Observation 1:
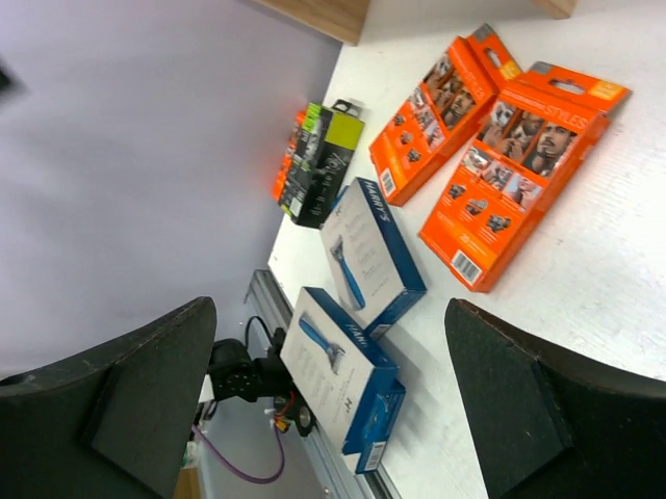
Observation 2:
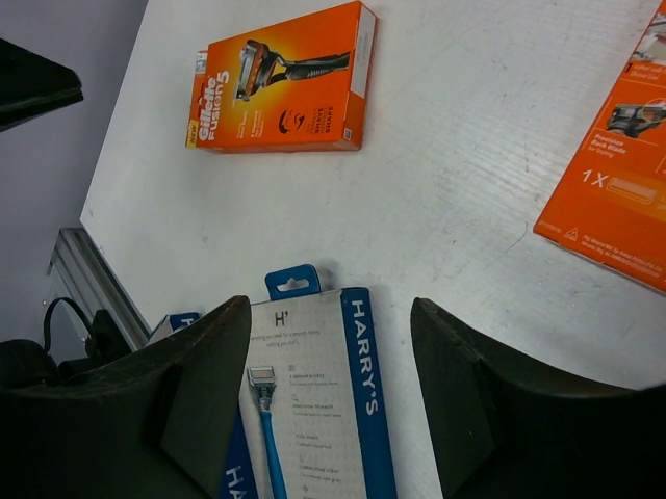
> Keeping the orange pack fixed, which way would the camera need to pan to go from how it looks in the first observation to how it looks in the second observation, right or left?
Right.
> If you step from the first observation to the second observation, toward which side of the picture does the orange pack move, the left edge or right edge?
Left edge.
